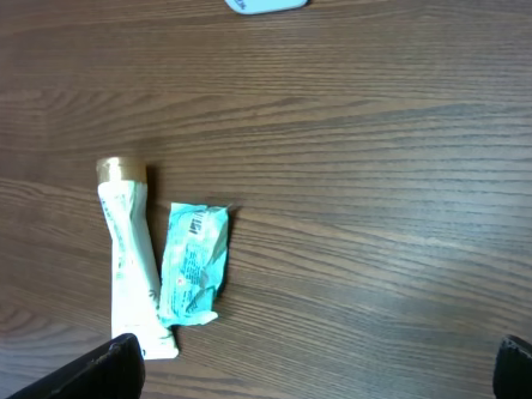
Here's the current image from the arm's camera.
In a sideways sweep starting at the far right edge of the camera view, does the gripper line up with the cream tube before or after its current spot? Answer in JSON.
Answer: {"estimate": "after"}
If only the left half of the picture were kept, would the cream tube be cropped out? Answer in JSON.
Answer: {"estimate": "no"}
